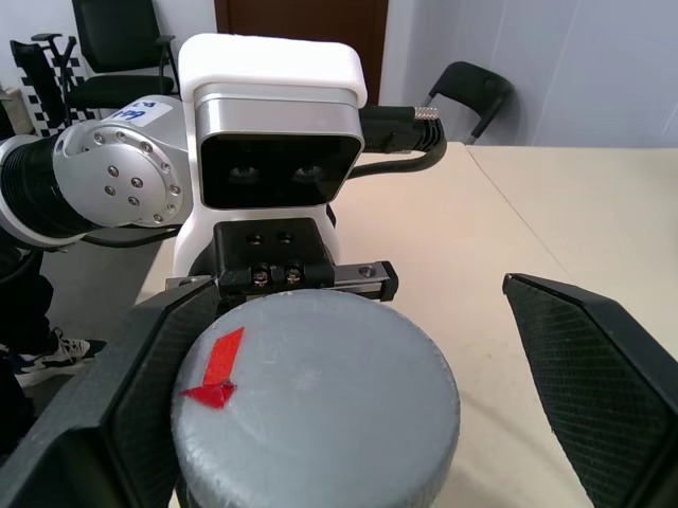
distance camera the spot at (578,344)
A rough figure will do.
The depth is 7 cm.

i need the depth for the spot at (488,218)
A rough figure will do.
Maybe 47 cm.

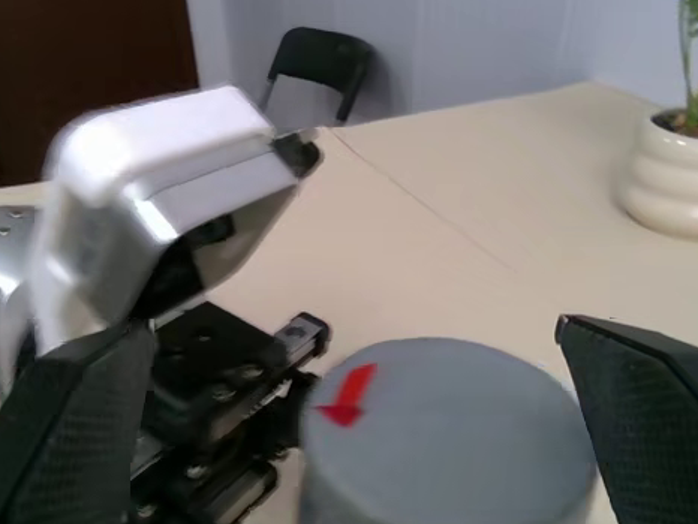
distance camera the spot at (674,131)
A rough figure will do.
The depth is 47 cm.

i need the depth for the spot at (637,422)
A rough figure will do.
Maybe 8 cm.

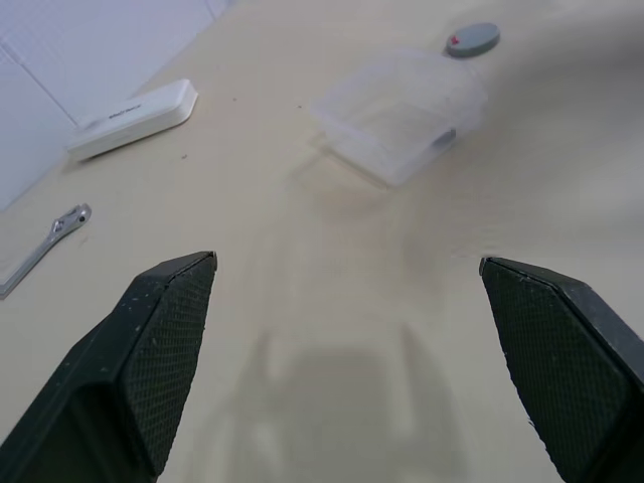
distance camera the spot at (97,346)
A rough figure will do.
The depth is 6 cm.

i need the depth for the spot at (45,25)
A rough figure will do.
Maybe 54 cm.

